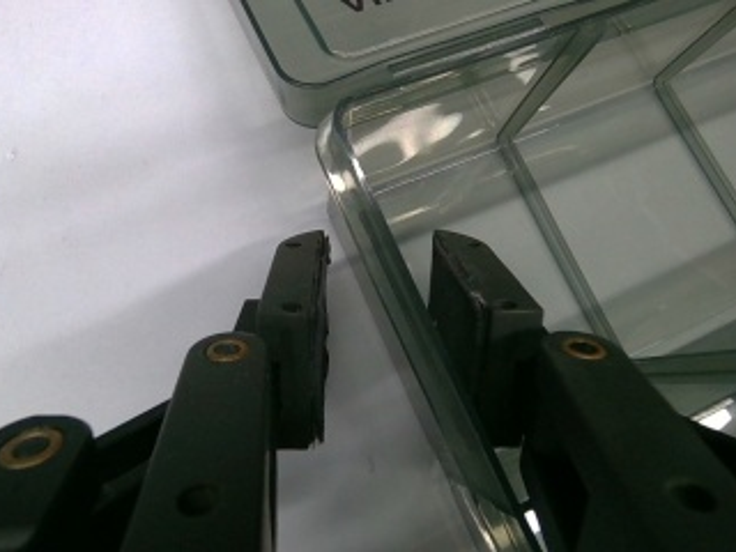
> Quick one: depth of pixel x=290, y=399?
0.074 m
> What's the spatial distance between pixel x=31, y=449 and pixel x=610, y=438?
0.064 m
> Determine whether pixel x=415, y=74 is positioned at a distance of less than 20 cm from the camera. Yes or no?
Yes
